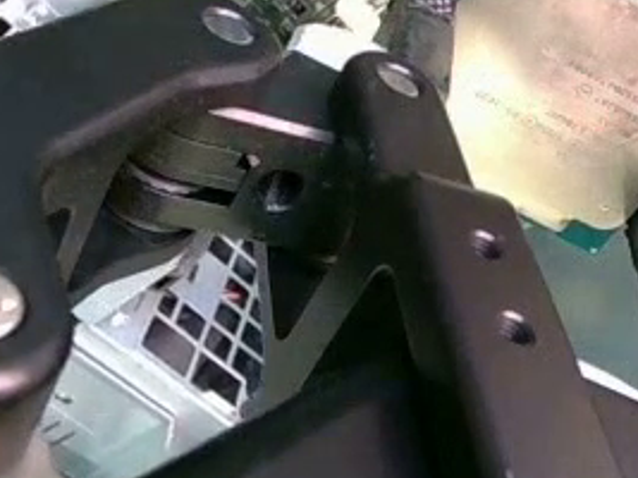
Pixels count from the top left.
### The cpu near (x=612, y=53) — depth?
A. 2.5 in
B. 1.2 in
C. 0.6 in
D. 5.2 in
D

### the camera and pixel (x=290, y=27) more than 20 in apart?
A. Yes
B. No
B

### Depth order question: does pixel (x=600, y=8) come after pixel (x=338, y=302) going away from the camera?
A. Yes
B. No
A

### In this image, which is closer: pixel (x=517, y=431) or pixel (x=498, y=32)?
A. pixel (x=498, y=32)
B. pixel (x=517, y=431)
B

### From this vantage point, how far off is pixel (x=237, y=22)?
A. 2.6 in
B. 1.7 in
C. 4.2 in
C

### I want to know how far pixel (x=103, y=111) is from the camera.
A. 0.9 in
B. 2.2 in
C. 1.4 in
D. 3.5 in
D

